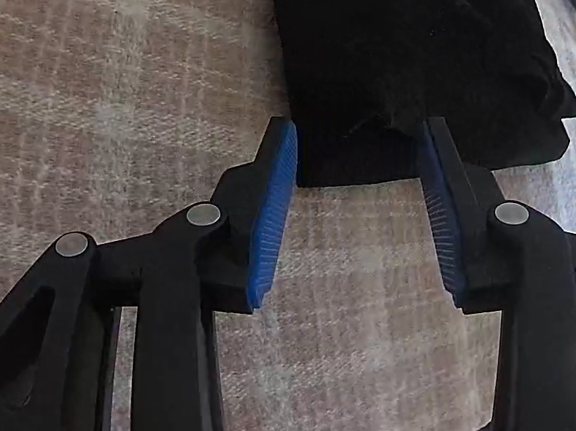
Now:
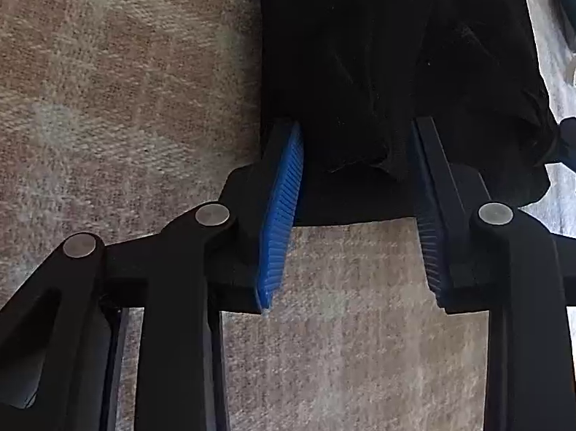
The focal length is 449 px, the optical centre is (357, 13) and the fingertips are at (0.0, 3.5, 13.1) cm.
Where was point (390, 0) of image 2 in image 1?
out of view
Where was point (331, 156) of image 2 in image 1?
[345, 125]
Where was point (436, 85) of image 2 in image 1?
[444, 55]
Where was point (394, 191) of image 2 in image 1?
[412, 152]
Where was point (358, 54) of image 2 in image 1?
[365, 35]
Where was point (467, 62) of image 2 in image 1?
[472, 32]
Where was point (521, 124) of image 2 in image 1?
[532, 83]
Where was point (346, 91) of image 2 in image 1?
[358, 66]
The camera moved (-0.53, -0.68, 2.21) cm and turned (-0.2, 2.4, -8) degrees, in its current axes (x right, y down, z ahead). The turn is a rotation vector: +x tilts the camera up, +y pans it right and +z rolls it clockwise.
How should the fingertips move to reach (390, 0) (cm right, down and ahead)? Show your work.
Same point in image 1: out of view, so can't triangulate
Depth by eye: about 16.4 cm
Right of the camera = (x - centre x) * depth / focal length = (390 - 357) * 16.4 / 449 = 1.2 cm
Down from the camera = (y - centre y) * depth / focal length = (0 - 13) * 16.4 / 449 = -0.5 cm
From the fingertips = (right, down, depth) - fingertips = (1.2, -0.5, 16.4) - (0.0, 3.5, 13.1) = (1.2, -4.0, 3.3) cm
Between the fingers? no
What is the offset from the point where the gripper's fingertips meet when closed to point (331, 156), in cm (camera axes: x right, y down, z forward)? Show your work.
Same point in image 1: (345, 125)
Lens distortion: too large to triangulate
Depth by eye: about 12.6 cm
Right of the camera: about -0.8 cm
Down from the camera: about 4.2 cm
From the fingertips = (right, down, depth) - fingertips = (-0.8, 4.2, 12.6) - (0.0, 3.5, 13.1) = (-0.8, 0.7, -0.5) cm
Between the fingers? yes
